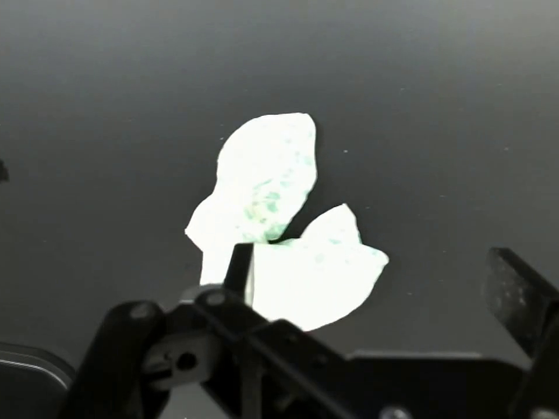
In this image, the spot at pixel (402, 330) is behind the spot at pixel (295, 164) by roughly 2.3 inches.
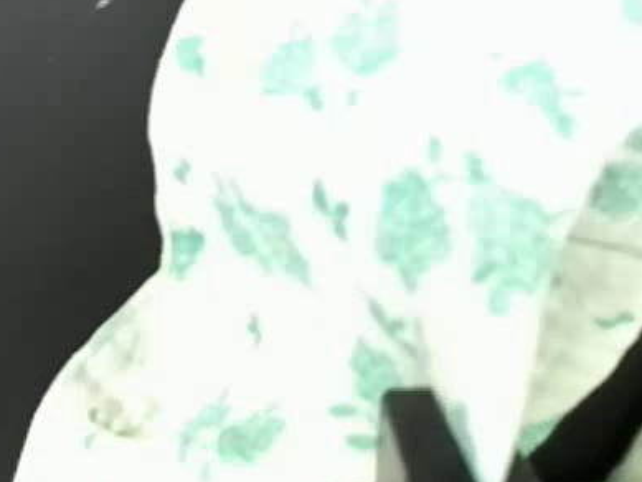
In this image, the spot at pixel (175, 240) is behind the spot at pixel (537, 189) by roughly 1.7 inches.
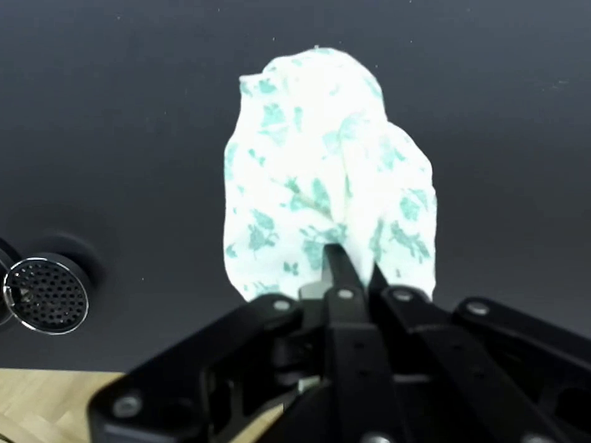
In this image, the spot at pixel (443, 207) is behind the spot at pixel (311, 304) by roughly 13.0 inches.
